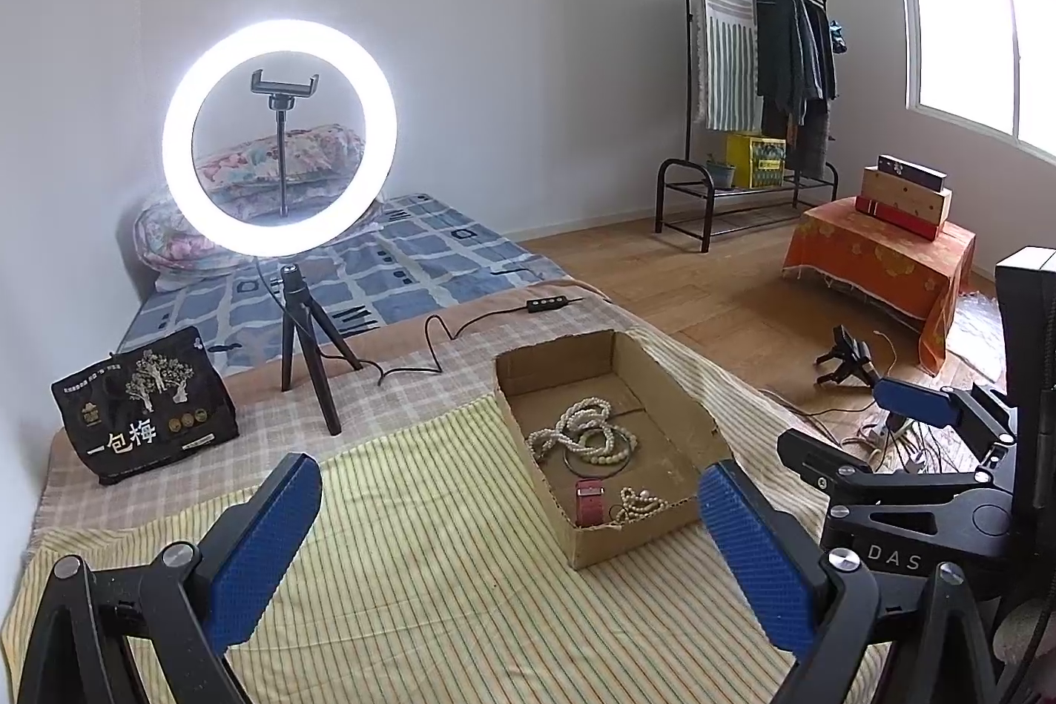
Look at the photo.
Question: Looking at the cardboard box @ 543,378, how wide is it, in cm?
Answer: roughly 18.1 cm

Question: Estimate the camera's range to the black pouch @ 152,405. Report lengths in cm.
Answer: roughly 43.0 cm

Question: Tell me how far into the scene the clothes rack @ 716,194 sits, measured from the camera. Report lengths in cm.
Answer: roughly 185.7 cm

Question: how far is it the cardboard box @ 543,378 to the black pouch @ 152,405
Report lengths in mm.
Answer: roughly 494 mm

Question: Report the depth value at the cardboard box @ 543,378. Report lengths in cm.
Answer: roughly 55.3 cm

